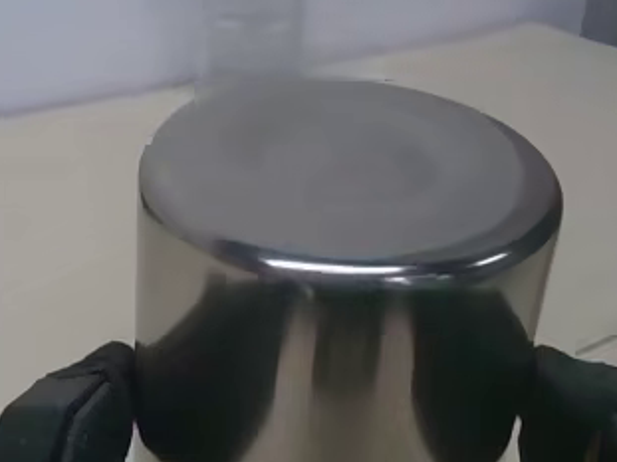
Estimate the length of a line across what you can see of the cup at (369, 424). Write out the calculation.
Actual span ≈ 4.6 cm
Endpoints: (135, 415), (510, 430)
Apparent span = √((510 − 135)² + (430 − 415)²) = 375 px
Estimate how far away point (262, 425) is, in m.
0.084
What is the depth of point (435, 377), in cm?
8.1
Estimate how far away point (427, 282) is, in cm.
7.6
